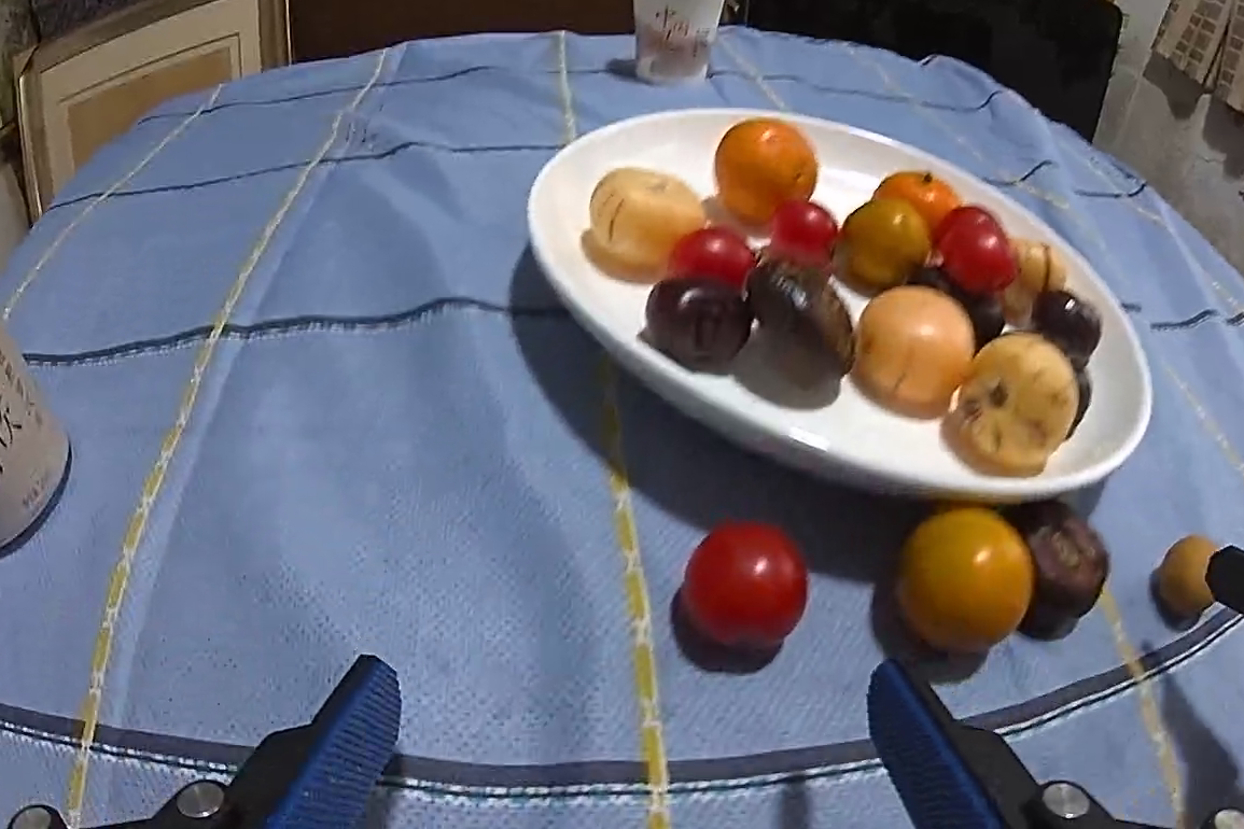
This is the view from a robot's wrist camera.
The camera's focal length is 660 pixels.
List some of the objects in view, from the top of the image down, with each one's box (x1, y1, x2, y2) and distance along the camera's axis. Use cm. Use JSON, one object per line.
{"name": "white oval plate", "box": [528, 109, 1152, 502], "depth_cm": 19.9}
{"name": "orange cherry tomato", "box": [714, 118, 819, 224], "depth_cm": 25.3}
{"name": "pale yellow fruit", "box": [585, 168, 708, 282], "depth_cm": 22.0}
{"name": "orange cherry tomato", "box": [872, 171, 962, 235], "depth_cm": 24.9}
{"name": "red cherry tomato", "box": [769, 200, 839, 266], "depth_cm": 24.0}
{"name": "red cherry tomato", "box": [934, 206, 1018, 294], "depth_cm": 20.7}
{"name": "red cherry tomato", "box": [666, 226, 755, 290], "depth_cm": 21.2}
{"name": "pale yellow fruit", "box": [1002, 238, 1066, 327], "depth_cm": 23.0}
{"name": "pale yellow fruit", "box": [855, 285, 975, 418], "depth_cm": 19.4}
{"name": "pale yellow fruit", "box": [946, 333, 1078, 477], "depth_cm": 17.2}
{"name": "orange cherry tomato", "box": [896, 506, 1034, 652], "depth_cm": 14.4}
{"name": "red cherry tomato", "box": [681, 523, 808, 649], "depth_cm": 14.8}
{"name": "small yellow fruit", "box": [1152, 534, 1219, 621], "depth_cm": 16.6}

